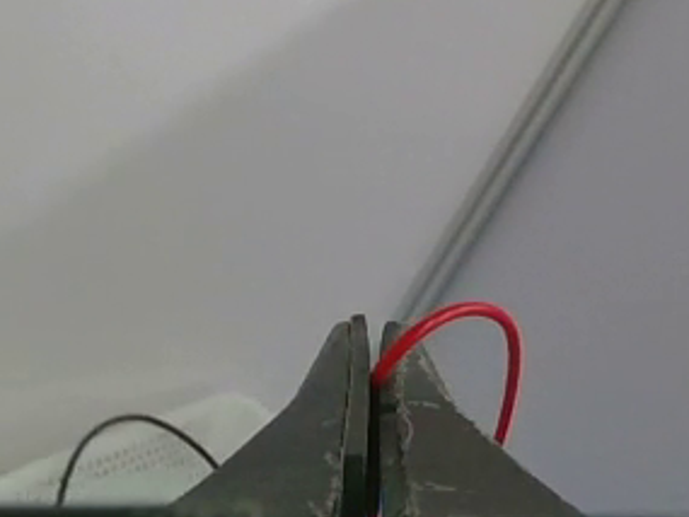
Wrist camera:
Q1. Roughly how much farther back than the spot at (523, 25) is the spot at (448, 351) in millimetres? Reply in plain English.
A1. How much farther the spot at (448, 351) is than the spot at (523, 25) from the camera: 194 millimeters.

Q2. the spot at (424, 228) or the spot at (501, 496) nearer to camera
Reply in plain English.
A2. Weighing the spot at (424, 228) against the spot at (501, 496) for camera distance, the nearer is the spot at (501, 496).

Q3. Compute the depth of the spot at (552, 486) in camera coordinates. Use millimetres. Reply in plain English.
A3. The distance between the lens and the spot at (552, 486) is 1025 millimeters.

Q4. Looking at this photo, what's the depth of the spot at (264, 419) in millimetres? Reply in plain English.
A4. The distance from the camera to the spot at (264, 419) is 1016 millimeters.

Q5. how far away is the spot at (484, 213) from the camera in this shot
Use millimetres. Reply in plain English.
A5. The estimated depth of the spot at (484, 213) from the camera is 1074 millimeters.

